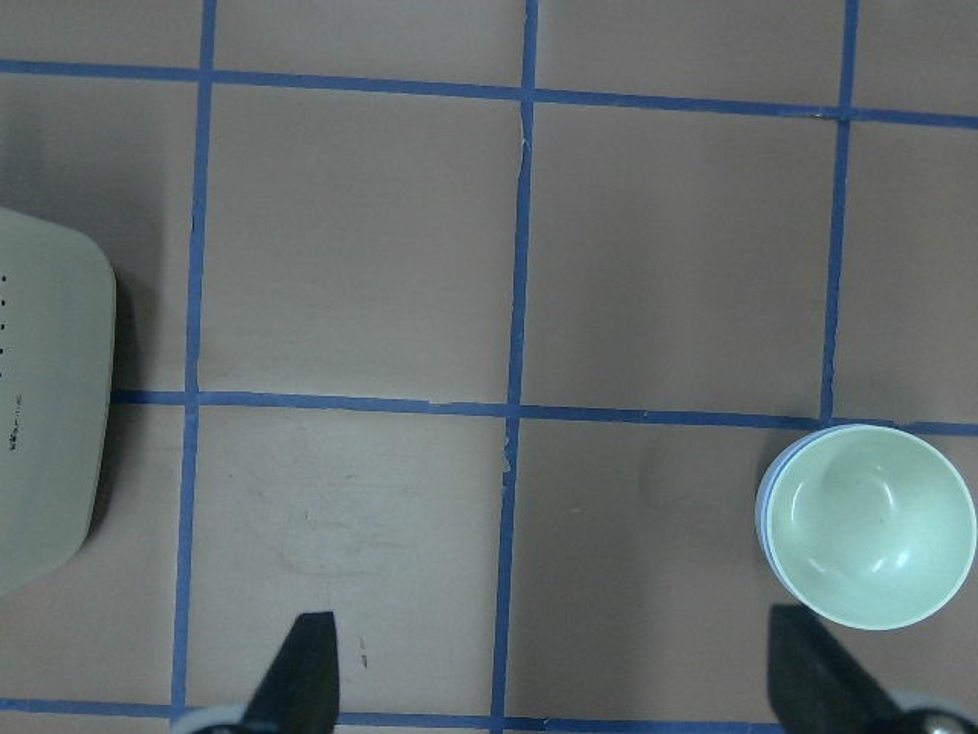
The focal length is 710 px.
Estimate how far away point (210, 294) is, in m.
0.523
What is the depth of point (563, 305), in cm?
53.6
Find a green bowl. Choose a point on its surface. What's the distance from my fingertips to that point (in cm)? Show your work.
Where the fingertips would meet: at (547, 623), depth ≈ 16.0 cm
Green bowl: at (867, 528), depth ≈ 53.1 cm
Forward = object depth - fingertip depth = 53.1 - 16.0 = 37.1 cm
Right of the fingertips ≈ 26.8 cm
Down from the fingertips ≈ 6.4 cm
Total distance = sqrt(forward^2 + right^2 + down^2) = sqrt(37.1^2 + 26.8^2 + 6.4^2) = 46.2 cm
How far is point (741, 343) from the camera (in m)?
0.543
